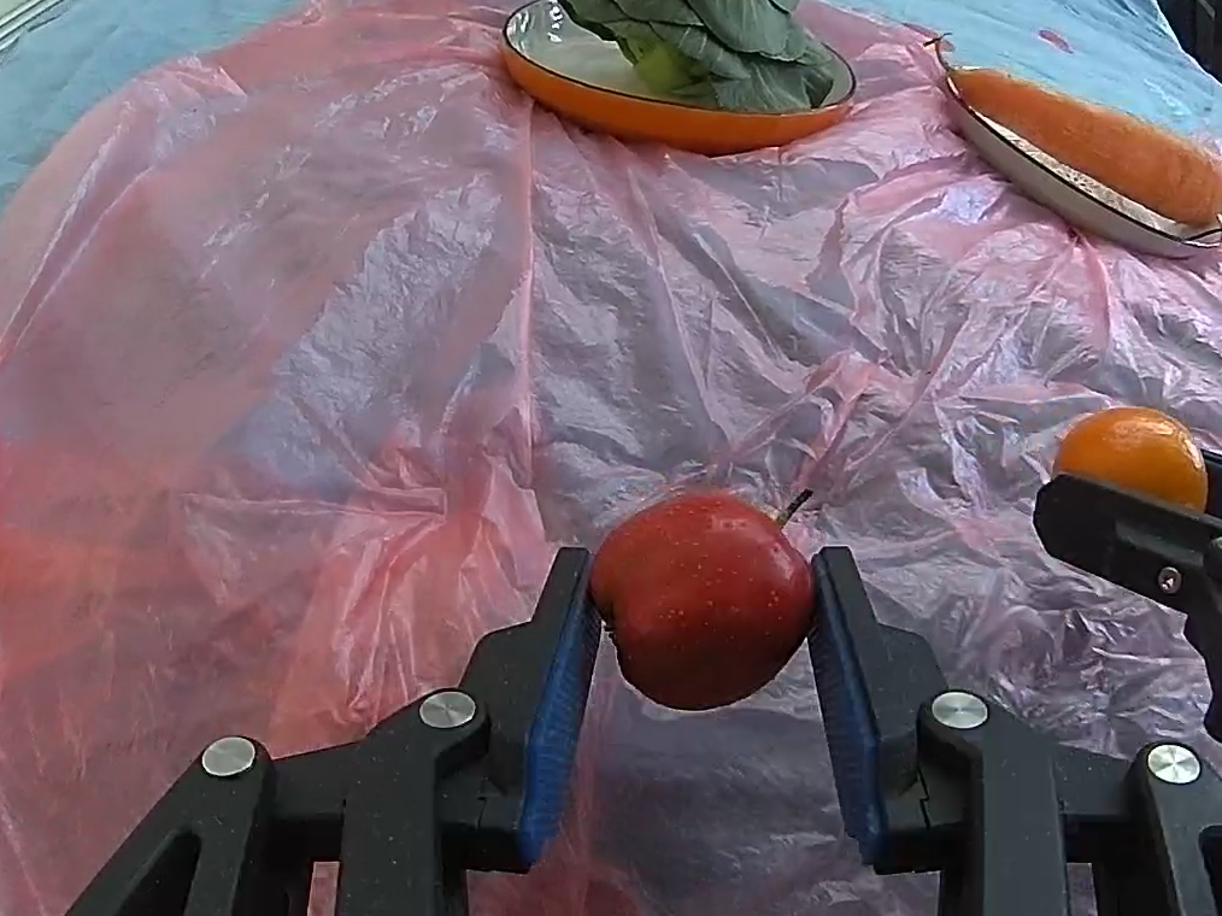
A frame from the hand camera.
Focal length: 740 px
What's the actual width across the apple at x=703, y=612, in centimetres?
roughly 3.2 centimetres
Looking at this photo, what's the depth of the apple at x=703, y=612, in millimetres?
roughly 98 millimetres
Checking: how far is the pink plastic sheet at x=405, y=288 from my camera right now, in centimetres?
roughly 19.0 centimetres
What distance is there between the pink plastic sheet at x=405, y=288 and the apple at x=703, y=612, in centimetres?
roughly 13.5 centimetres
